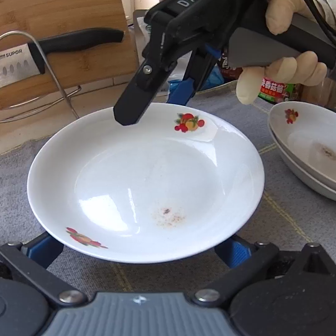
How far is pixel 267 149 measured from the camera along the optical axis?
10.50 inches

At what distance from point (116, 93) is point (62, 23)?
0.16 m

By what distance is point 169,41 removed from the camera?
11.0cm

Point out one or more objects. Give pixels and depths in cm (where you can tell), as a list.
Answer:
- wooden cutting board [11, 41]: 21.6 cm
- wire rack [17, 88]

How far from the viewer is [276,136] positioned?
0.723 feet

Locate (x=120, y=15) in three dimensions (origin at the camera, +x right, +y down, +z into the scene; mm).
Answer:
(-63, -223, 284)

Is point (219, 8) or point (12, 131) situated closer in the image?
point (219, 8)

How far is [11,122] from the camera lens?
31.1 centimetres

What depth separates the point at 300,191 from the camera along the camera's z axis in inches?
8.44

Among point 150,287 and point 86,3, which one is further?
point 86,3

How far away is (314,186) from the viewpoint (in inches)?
7.68

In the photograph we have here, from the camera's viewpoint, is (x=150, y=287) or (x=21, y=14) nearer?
(x=150, y=287)

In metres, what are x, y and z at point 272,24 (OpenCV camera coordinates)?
(0.082, -0.107, 0.139)

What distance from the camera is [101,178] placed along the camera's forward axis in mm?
186

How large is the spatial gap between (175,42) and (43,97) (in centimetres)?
29.7

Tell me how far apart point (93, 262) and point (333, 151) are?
1.067 ft

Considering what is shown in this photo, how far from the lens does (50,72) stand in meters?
0.25

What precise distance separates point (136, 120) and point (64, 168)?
0.08 m
